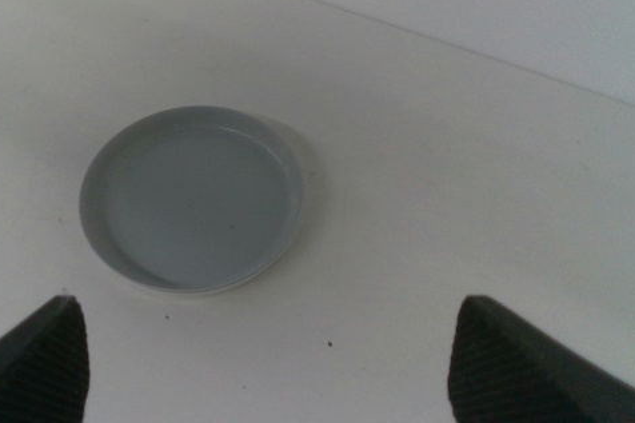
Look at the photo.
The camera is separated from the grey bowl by 20 in.
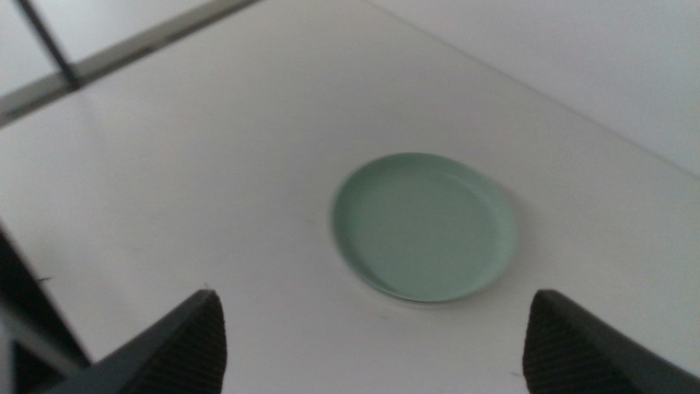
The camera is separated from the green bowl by 20 in.
